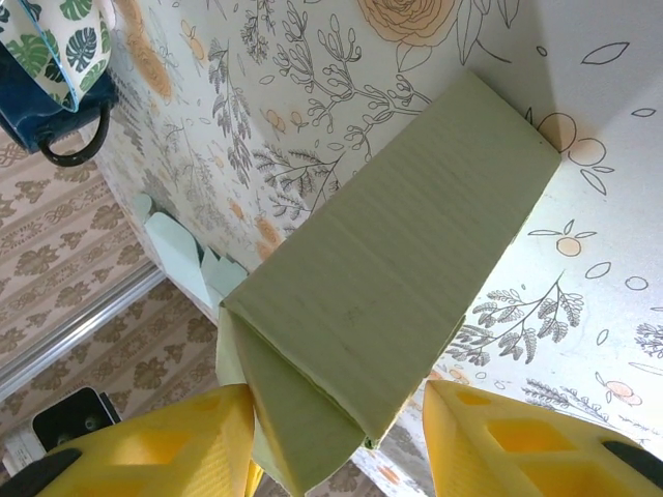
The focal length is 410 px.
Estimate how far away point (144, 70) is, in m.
0.286
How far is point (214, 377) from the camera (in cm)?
85.2
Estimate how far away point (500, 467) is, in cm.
5.7
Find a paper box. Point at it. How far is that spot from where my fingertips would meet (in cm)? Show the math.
Where the fingertips would meet: at (339, 402), depth ≈ 9.3 cm
Paper box: at (335, 330), depth ≈ 8.7 cm
Forward = object depth - fingertip depth = 8.7 - 9.3 = -0.6 cm
Right of the fingertips ≈ -0.1 cm
Down from the fingertips ≈ -1.8 cm
Distance = √(forward² + right² + down²) = √((-0.6)² + (-0.1)² + (-1.8)²) = 1.9 cm
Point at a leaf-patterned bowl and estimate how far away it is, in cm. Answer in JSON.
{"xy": [58, 38], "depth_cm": 21.8}
